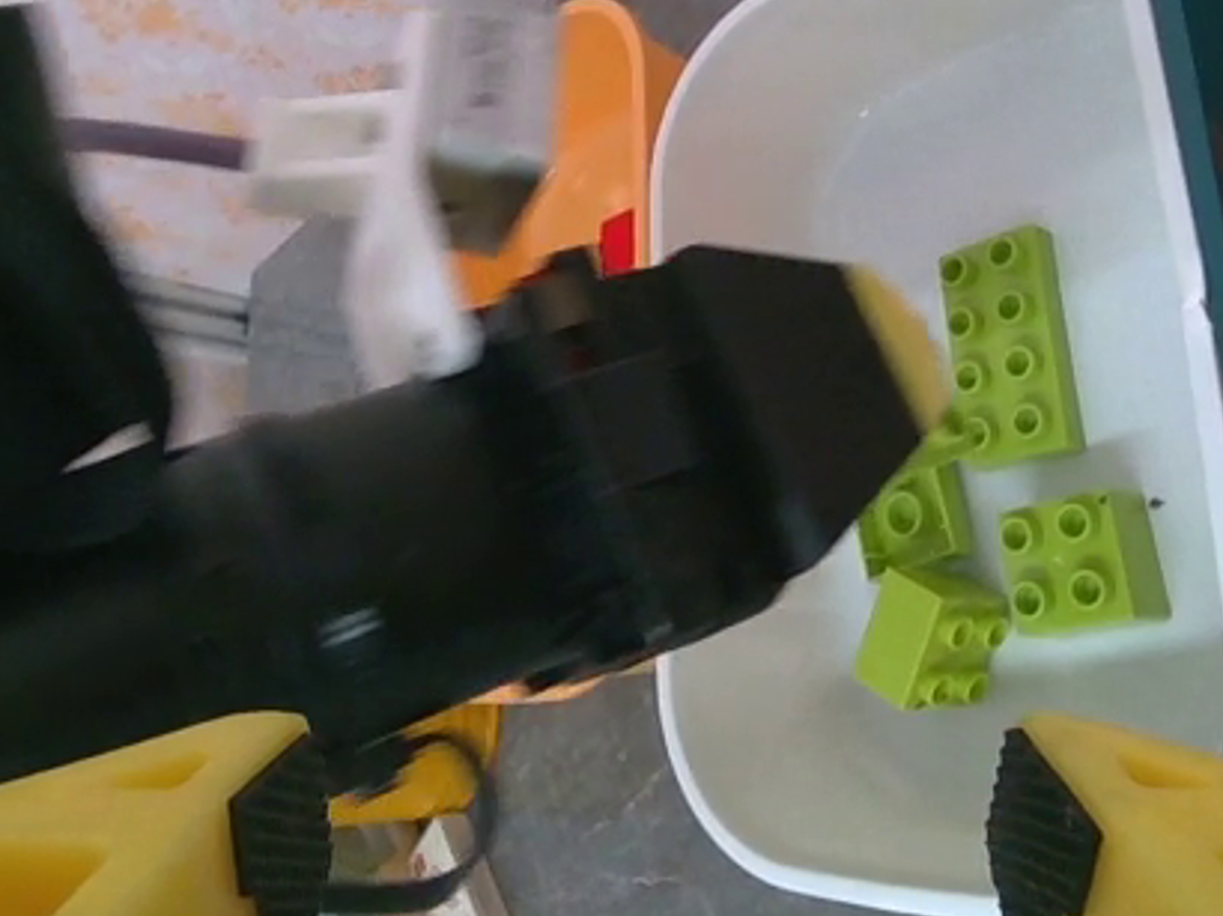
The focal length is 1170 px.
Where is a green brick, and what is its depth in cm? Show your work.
Location: (1081, 556)
Endpoints: (1009, 577), (1155, 550)
Apparent size = √((1155 − 1009)² + (577 − 550)²) = 148 px
Actual size ≈ 3.6 cm
Distance = focal length × actual size ÷ apparent size = 1170 × 3.6 ÷ 148 = 28.5 cm
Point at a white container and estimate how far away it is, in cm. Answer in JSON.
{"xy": [944, 85], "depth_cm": 36.3}
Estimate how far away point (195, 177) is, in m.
0.693
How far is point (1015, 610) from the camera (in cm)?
29.1
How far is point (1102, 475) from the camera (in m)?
0.302
